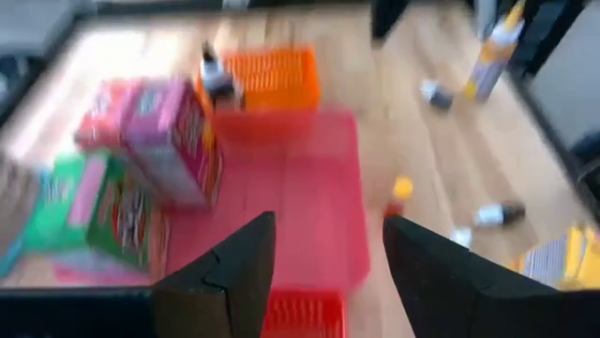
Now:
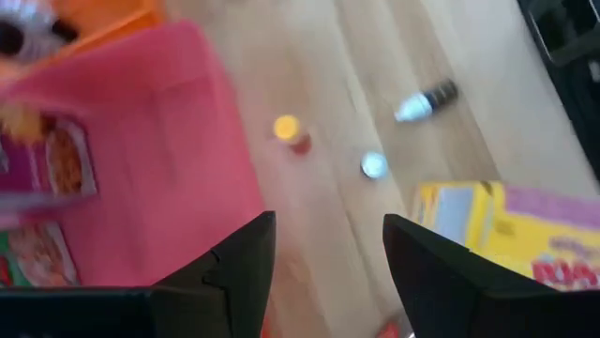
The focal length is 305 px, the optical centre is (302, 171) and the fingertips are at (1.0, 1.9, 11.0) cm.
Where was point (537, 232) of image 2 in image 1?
out of view
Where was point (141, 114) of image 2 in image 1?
[269, 167]
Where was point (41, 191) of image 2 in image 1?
[198, 181]
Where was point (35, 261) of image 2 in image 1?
[155, 236]
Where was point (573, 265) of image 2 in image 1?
out of view
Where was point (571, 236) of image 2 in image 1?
out of view
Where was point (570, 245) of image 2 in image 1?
out of view
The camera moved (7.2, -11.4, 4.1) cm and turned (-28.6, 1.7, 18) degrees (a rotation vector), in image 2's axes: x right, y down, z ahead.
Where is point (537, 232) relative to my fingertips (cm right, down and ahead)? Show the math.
Same point in image 1: out of view, so can't triangulate
Estimated depth ≈ 11.7 cm
Right of the camera ≈ 9.2 cm
Down from the camera ≈ 2.4 cm
From the fingertips = (right, down, depth) - fingertips = (9.2, 2.4, 11.7) - (1.0, 1.9, 11.0) = (8.2, 0.5, 0.7) cm
If I closed now, would that point be between the fingertips? no
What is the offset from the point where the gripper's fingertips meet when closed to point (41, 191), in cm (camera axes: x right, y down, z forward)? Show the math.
Same point in image 1: (198, 181)
Lens distortion: small
Without the rotation = (198, 181) rotated by (28.6, -1.7, -18) degrees = (162, 59)
Disparity in y = 59 - 191 = -132 px
Pixels from centre = 59 - 171 = -112 px
Depth = (focal length * move down - pixels from centre * move ahead) / disparity = (305 * (-11.4) - (-112) * 4.1) / (-132) = (-3477 - (-459.2)) / (-132) = -3017.8 / (-132) = 22.9 cm
Right of the camera ≈ -19.9 cm
Down from the camera ≈ 1.5 cm
From the fingertips = (right, down, depth) - fingertips = (-19.9, 1.5, 22.9) - (1.0, 1.9, 11.0) = (-20.9, -0.4, 11.9) cm
If I closed now, would that point be between the fingertips? no
